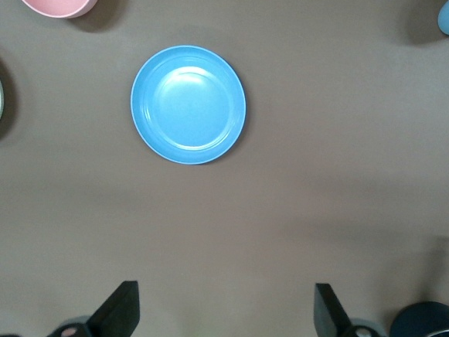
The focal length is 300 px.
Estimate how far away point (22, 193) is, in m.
0.586
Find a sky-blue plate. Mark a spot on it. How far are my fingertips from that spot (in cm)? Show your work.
Where the fingertips would meet: pixel (229, 290), depth ≈ 16.4 cm
Sky-blue plate: pixel (187, 105), depth ≈ 52.5 cm
Forward = object depth - fingertip depth = 52.5 - 16.4 = 36.1 cm
Right of the fingertips ≈ -9.8 cm
Down from the fingertips ≈ -19.3 cm
Distance = √(forward² + right² + down²) = √(36.1² + (-9.8)² + (-19.3)²) = 42.1 cm
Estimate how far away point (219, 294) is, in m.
0.625
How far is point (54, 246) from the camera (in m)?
0.614
